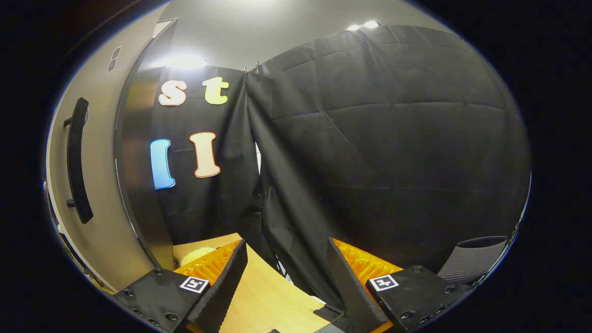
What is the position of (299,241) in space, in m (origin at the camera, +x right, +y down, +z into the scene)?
(0.024, 0.493, 0.853)

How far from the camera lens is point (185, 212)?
0.73 m

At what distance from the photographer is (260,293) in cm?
39.6

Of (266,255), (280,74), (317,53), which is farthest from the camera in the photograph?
(266,255)

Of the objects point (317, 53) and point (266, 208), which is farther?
point (266, 208)

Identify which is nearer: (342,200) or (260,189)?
(342,200)

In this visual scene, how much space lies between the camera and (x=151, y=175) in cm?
40.2

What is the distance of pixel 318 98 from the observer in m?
0.69

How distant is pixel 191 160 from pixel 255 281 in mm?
783

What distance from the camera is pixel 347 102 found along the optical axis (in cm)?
61.3

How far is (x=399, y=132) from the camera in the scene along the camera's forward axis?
0.51 metres

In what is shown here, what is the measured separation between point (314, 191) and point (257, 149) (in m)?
0.51

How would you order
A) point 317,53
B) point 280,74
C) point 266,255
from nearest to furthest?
1. point 317,53
2. point 280,74
3. point 266,255

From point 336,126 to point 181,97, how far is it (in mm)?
911

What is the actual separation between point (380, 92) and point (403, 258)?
816 mm

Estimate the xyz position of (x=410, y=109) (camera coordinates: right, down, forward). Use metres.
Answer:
(0.434, -0.250, 0.461)

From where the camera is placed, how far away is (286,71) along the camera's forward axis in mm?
811

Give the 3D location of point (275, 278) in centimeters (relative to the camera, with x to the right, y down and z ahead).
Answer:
(-7.2, 49.2, 48.8)

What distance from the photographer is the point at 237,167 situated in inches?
38.75

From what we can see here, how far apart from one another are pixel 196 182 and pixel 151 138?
1.311 ft

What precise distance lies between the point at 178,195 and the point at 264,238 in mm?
645

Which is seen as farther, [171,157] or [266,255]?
[266,255]

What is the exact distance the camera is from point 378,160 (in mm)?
572
